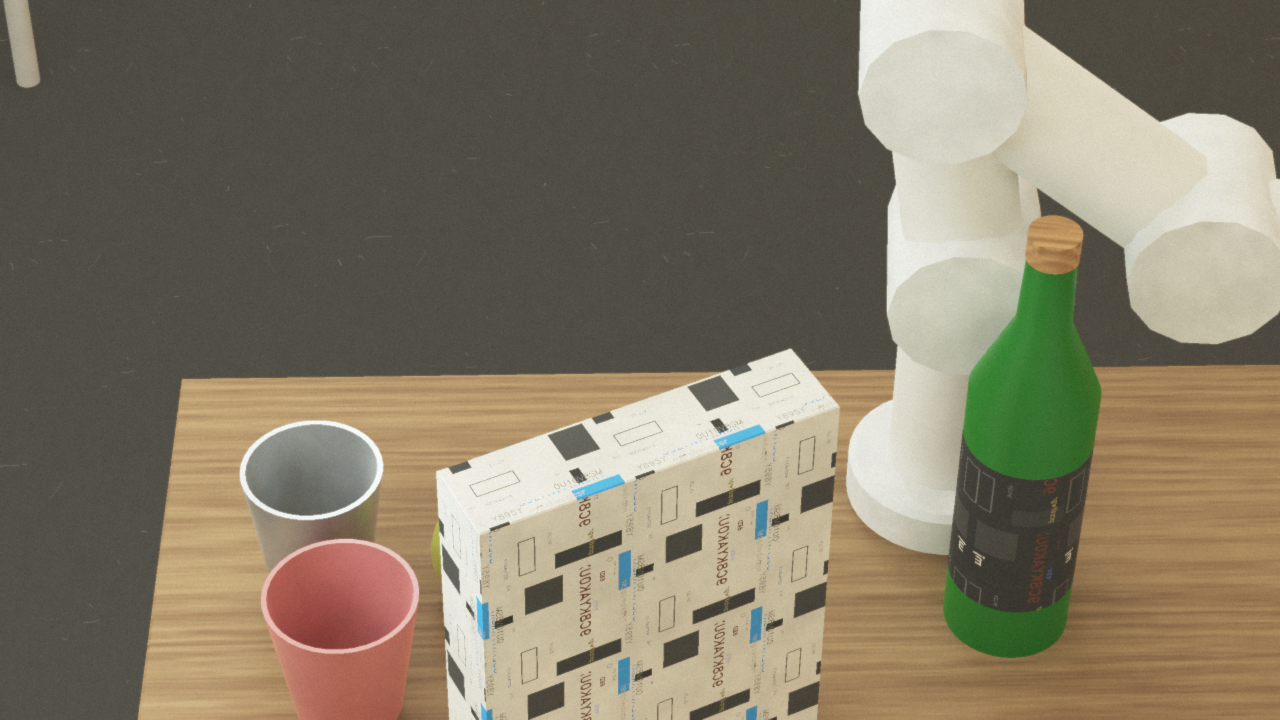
Comparing how far the surface at (121, 509) and the cup seen at (340, 615) are from the camera, the nearer is the cup seen at (340, 615).
From the lens, the surface at (1019, 122) is about 1.61 meters away.
Given the bottle seen at (1025, 462) and the surface at (241, 357), the farther one from the lens is the surface at (241, 357).
The surface at (933, 469) sits deeper in the scene than the surface at (632, 559), by 0.29 meters.
In camera coordinates, the surface at (274, 571) has a depth of 1.69 meters.
